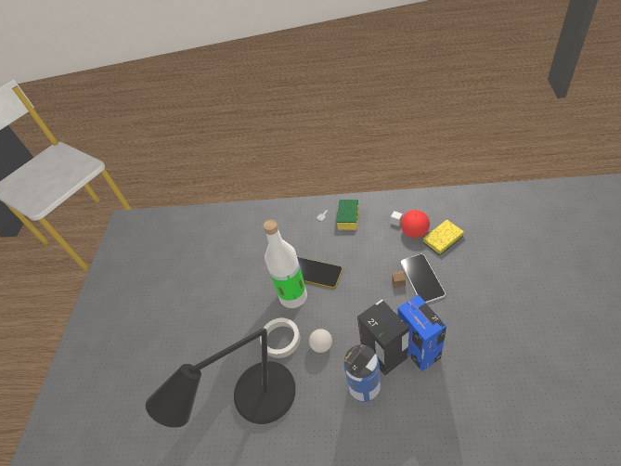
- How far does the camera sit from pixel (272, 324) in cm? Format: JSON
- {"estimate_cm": 118.4}
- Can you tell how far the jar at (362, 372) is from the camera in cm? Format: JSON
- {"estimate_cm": 93.6}
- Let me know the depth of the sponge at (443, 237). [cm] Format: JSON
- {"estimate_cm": 127.8}
